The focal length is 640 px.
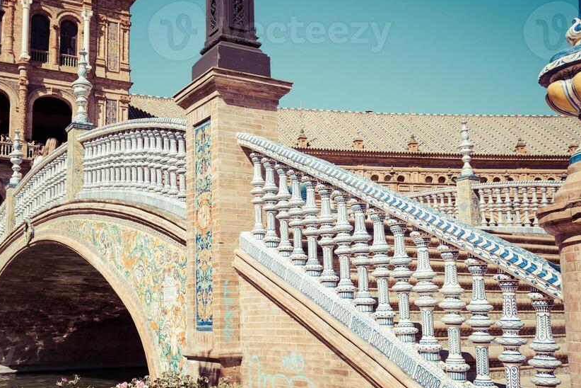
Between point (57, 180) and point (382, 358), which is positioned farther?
point (57, 180)

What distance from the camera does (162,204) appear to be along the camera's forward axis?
7.75 m

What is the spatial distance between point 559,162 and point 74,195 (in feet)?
106

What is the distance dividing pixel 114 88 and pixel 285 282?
104 feet

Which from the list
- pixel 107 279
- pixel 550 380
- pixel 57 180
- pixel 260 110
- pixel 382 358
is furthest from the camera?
pixel 57 180

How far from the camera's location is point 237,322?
6.26 m

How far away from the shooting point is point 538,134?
136 ft

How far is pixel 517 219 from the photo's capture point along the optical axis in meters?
15.4

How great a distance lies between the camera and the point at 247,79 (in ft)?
21.6

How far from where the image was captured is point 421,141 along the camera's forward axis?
3973cm

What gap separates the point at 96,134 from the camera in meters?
10.2

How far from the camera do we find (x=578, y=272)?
3.61 m

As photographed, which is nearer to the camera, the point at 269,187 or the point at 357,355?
the point at 357,355

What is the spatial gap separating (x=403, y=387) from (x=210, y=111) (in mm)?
3397

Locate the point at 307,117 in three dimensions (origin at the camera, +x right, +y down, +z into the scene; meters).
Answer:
(0.99, -4.67, 39.70)

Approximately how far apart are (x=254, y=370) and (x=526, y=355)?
2397 mm

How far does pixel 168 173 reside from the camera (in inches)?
315

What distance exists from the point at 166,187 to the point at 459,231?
441cm

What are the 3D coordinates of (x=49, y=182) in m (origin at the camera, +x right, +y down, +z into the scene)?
(-4.81, -0.24, 12.33)

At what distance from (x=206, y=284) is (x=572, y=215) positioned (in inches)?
149

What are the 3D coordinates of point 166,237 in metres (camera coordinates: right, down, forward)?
(-1.51, 0.53, 7.59)

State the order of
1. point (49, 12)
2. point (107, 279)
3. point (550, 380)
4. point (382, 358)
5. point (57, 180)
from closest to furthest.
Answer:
point (550, 380)
point (382, 358)
point (107, 279)
point (57, 180)
point (49, 12)

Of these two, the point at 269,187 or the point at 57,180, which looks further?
the point at 57,180
